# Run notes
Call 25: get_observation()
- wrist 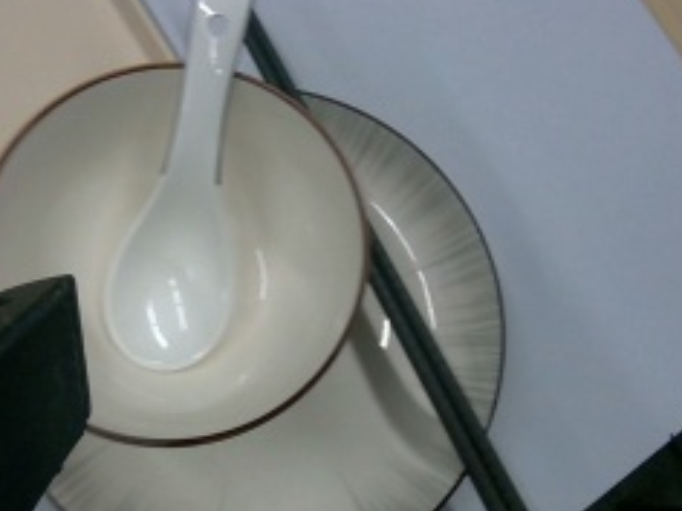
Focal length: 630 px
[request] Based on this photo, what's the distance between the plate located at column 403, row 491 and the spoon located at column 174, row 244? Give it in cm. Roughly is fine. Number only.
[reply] 12
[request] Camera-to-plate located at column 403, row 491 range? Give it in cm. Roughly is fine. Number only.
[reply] 23
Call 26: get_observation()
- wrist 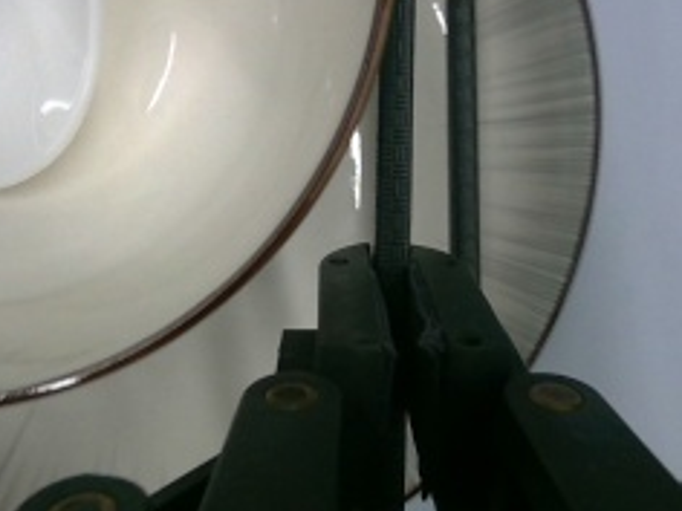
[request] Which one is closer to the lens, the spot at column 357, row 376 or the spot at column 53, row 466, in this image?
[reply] spot at column 357, row 376
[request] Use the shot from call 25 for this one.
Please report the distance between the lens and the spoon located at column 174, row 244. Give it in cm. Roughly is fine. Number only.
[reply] 22
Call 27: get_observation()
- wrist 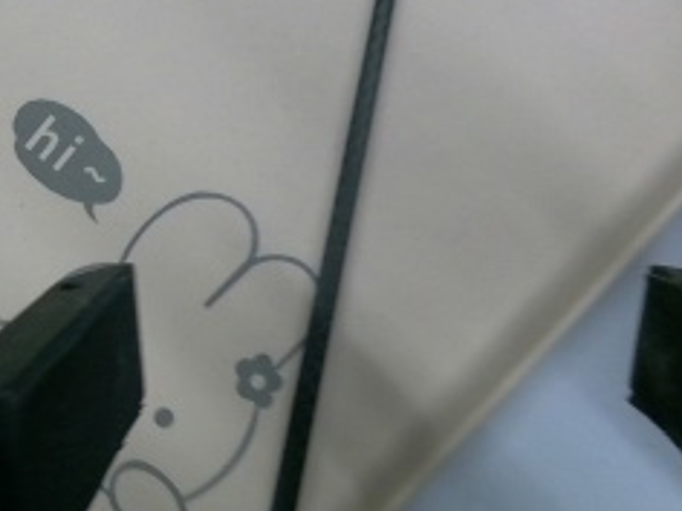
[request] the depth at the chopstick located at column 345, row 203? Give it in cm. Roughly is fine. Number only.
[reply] 15
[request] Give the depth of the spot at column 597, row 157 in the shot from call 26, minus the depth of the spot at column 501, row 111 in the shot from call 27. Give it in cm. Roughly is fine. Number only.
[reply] -3
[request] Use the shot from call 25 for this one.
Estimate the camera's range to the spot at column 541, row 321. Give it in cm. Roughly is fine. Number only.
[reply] 27
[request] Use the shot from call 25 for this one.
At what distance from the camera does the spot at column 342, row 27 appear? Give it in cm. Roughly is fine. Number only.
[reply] 29
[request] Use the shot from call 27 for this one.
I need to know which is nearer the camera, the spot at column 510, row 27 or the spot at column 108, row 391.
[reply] spot at column 108, row 391
